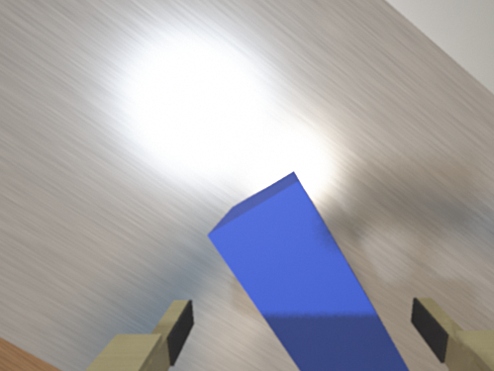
Need the left-right offset of the block @ (307, 290) wrt the fingertips. Measure in mm. Use signs: + is right. Answer: 2
In a straight line, how far is the point at (76, 90) from the fingertips in mm? Answer: 185
offset fingertips→the point at (376, 115), gripper frame, all three axes
Measure in mm. Positive means right and up and forward. Answer: [48, 96, 62]
